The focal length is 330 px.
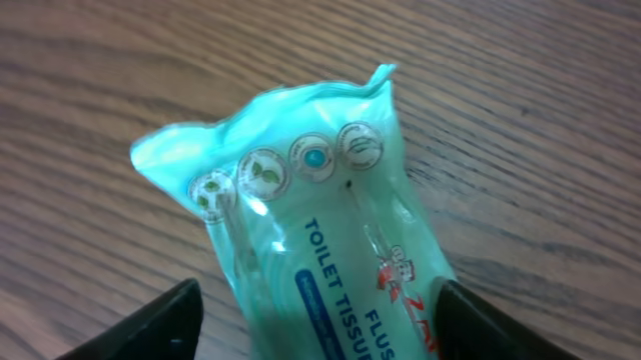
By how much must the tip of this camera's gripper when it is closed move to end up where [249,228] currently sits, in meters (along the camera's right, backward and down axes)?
(-0.020, 0.000, -0.020)

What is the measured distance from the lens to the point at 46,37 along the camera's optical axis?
5.73 inches

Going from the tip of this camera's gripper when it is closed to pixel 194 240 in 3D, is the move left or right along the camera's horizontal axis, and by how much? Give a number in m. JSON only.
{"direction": "left", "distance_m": 0.049}

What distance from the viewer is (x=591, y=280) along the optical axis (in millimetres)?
113

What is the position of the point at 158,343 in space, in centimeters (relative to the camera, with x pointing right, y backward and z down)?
(-3.6, -7.2, 3.7)

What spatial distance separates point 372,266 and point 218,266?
6.7 cm

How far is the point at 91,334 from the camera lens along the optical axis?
5.13 inches

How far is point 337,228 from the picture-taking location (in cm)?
9.2

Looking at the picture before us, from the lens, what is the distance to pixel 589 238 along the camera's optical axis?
0.11 m

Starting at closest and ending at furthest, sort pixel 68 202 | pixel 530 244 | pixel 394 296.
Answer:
1. pixel 394 296
2. pixel 530 244
3. pixel 68 202

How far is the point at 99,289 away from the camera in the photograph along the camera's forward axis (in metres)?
0.13

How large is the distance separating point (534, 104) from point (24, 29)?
0.22 m

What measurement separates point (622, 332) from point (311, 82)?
0.14 m

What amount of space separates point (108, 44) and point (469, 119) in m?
0.15

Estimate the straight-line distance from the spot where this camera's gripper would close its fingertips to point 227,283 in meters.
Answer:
0.05

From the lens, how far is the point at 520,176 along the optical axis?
0.12m

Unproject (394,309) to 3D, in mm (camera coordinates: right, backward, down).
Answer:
(21, -88, 36)

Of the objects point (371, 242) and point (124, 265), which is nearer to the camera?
point (371, 242)

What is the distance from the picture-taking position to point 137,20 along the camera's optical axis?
0.464ft

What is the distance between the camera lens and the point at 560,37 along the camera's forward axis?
0.400 ft

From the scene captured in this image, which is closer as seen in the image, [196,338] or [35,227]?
[196,338]

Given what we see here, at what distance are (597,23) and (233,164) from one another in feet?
0.47

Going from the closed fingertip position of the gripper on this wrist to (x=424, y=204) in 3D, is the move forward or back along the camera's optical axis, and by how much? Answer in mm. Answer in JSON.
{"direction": "forward", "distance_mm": 26}

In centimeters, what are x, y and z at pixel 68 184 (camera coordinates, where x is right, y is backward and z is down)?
(-10.7, -13.8, 0.3)

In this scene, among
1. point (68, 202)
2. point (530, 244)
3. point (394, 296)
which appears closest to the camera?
point (394, 296)

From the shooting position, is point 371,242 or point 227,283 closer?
point 371,242

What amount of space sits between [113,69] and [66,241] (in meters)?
0.08
